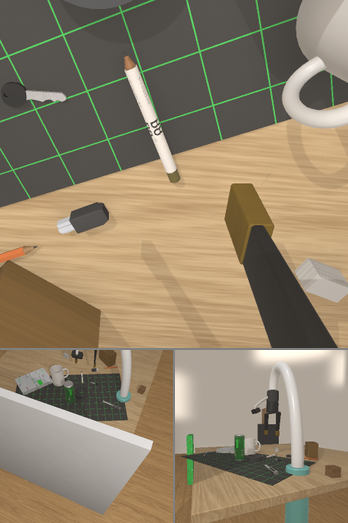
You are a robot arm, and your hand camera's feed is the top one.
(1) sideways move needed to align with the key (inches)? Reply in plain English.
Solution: Maybe 2.7 in to the left.
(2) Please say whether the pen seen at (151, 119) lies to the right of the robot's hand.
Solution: yep
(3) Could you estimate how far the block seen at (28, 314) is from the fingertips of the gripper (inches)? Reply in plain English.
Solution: I'd put it at 9.2 in.
